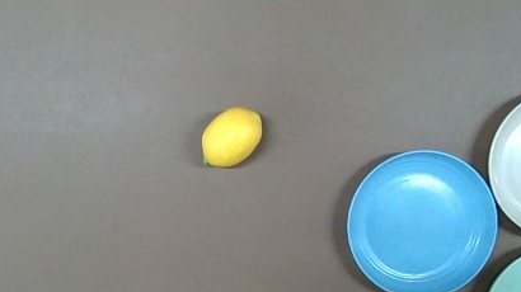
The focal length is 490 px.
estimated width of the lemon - 73 millimeters
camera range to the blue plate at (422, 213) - 662 millimeters
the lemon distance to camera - 608 millimeters
